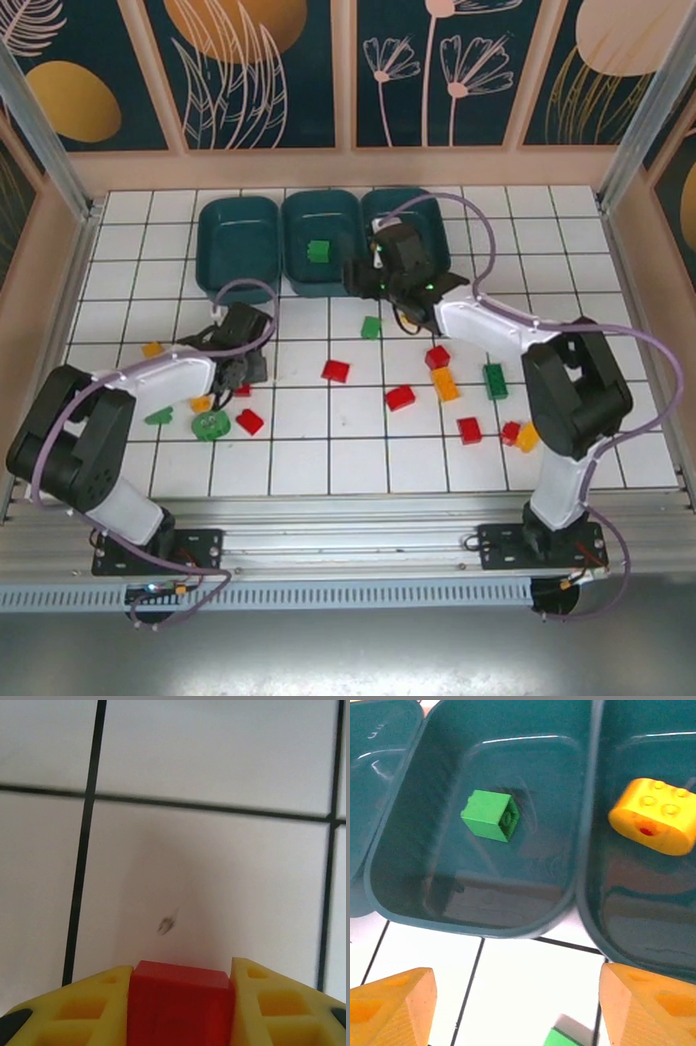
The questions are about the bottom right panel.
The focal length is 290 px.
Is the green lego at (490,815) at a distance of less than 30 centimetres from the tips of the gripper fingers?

yes

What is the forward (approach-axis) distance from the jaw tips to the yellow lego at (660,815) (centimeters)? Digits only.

12.8

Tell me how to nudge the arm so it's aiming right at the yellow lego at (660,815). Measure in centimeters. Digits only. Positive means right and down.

[10.3, -2.2]

